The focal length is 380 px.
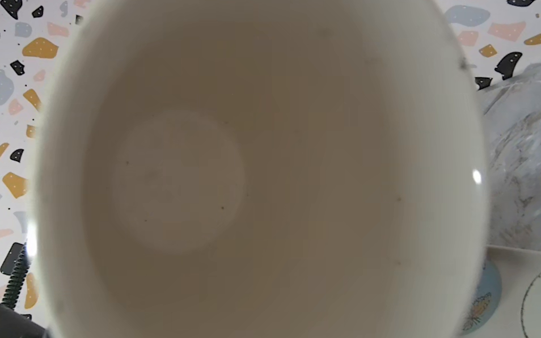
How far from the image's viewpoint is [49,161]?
0.062 m

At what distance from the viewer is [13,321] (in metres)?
0.201

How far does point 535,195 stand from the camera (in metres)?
0.400

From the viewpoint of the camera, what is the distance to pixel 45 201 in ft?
0.197

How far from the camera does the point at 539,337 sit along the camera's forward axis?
0.765 ft

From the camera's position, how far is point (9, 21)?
740mm

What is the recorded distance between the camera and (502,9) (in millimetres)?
500

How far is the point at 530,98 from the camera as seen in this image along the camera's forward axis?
1.591ft
